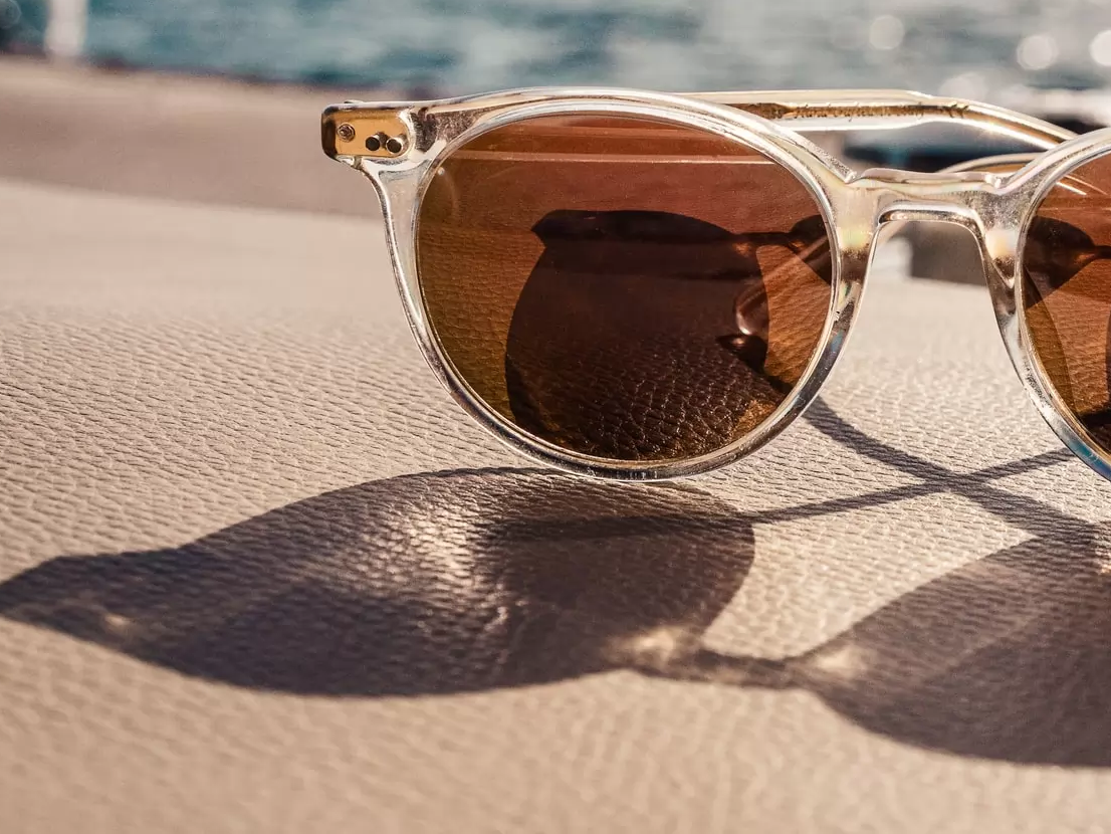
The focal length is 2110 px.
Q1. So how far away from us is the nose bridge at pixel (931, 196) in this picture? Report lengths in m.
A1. 0.250 m

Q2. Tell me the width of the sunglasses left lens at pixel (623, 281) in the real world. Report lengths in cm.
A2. 4.8 cm

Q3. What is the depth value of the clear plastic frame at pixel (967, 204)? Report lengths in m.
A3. 0.251 m

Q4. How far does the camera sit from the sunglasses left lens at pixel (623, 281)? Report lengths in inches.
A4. 9.5 in

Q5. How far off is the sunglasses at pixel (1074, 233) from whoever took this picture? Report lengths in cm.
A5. 24.8 cm

